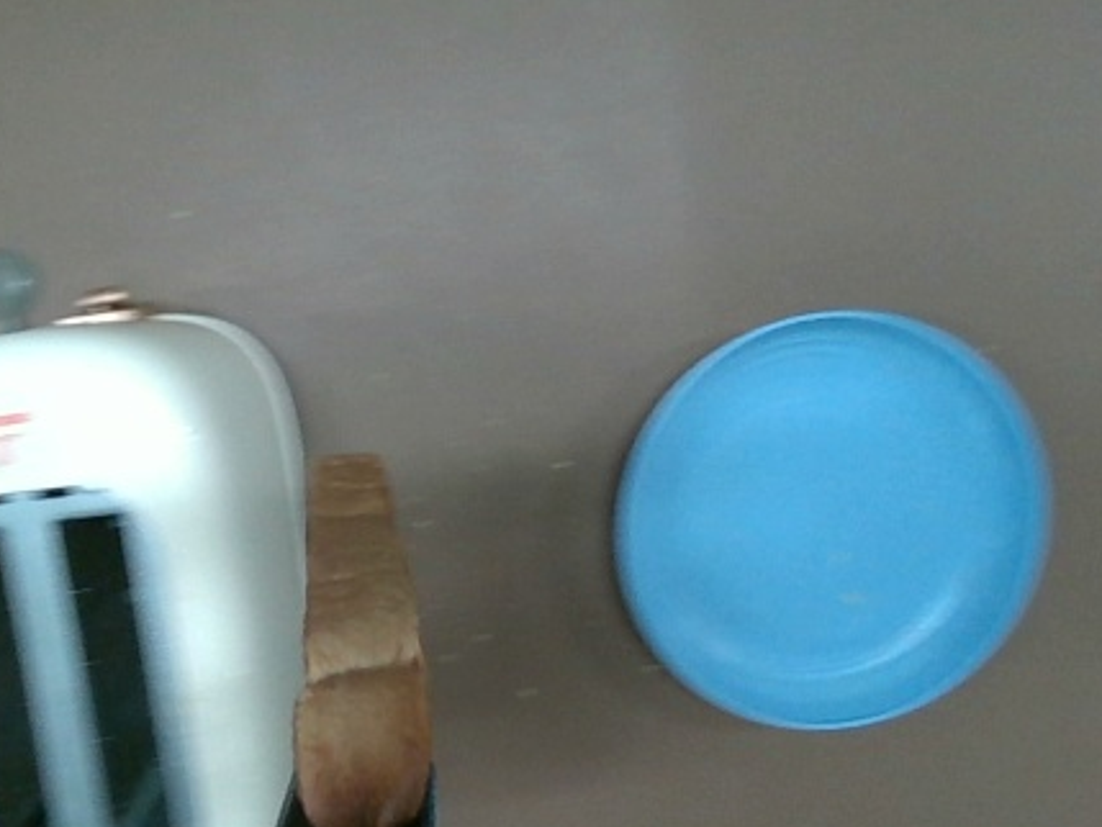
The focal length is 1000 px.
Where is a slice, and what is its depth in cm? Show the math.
Position in the image: (360, 671)
Endpoints: (306, 658), (425, 658)
Span in the image = 425 - 306 = 119 px
Real span ~ 1.8 cm
Depth = focal length * real span / span in the image = 1000 * 1.8 / 119 = 15.1 cm
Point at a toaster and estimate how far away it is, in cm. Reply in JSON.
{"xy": [55, 651], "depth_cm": 33.0}
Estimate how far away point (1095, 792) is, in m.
0.507
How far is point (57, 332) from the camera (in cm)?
32.4
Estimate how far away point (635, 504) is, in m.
0.468
